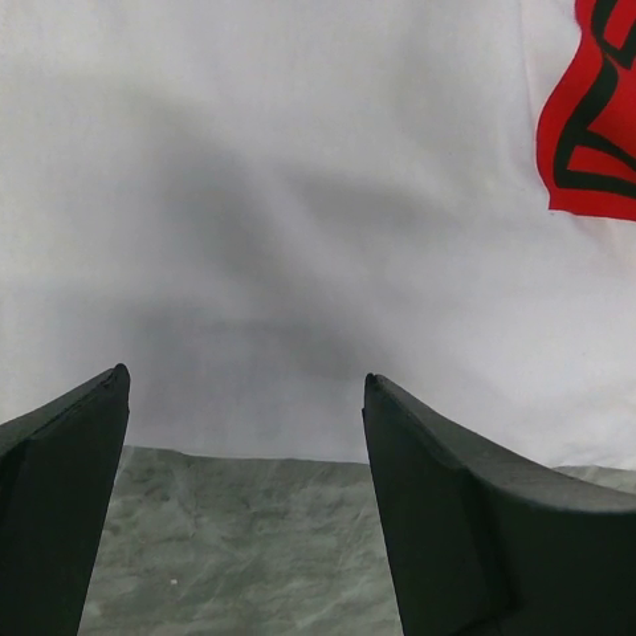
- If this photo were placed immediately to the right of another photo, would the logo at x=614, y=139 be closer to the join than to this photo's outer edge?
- No.
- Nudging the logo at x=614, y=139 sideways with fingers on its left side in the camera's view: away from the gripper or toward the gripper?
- Away from the gripper.
